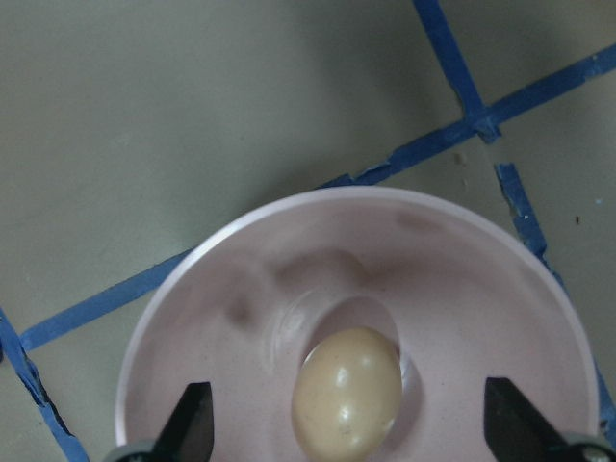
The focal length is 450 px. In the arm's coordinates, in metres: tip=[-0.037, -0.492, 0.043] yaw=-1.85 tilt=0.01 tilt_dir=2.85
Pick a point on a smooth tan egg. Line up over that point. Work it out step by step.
Smooth tan egg: at (346, 386)
Going straight down, the gripper lands at: (343, 380)
Offset right in the image ≈ 0.002 m
Offset up in the image ≈ -0.003 m
Image right, in the arm's axes = (cos(yaw), sin(yaw)) = (cos(-1.85), sin(-1.85)) = (-0.276, -0.961)
Image up, in the arm's axes = (-sin(yaw), cos(yaw)) = (0.961, -0.276)
Move = offset right × image right + offset up × image up = 0.002 × (-0.276, -0.961) + (-0.003) × (0.961, -0.276) = (-0.003, -0.001) m
Target = tip + move = (-0.037, -0.492) + (-0.003, -0.001) = (-0.040, -0.493) m
Distance to move = √((-0.003)² + (-0.001)²) = 0.003 m
Lined up already (within 0.02 m)? 0.003 < 0.02, so yes
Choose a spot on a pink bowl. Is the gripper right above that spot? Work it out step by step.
Pink bowl: at (222, 279)
Going straight down, the gripper lands at: (343, 380)
Offset right in the image ≈ -0.045 m
Offset up in the image ≈ 0.040 m
Image right, in the arm's axes = (cos(yaw), sin(yaw)) = (cos(-1.85), sin(-1.85)) = (-0.276, -0.961)
Image up, in the arm's axes = (-sin(yaw), cos(yaw)) = (0.961, -0.276)
Move = offset right × image right + offset up × image up = -0.045 × (-0.276, -0.961) + 0.040 × (0.961, -0.276) = (0.051, 0.032) m
Target = tip + move = (-0.037, -0.492) + (0.051, 0.032) = (0.014, -0.460) m
Distance to move = √(0.051² + 0.032²) = 0.060 m
Lined up (within 0.02 m)? 0.060 ≥ 0.02, so no
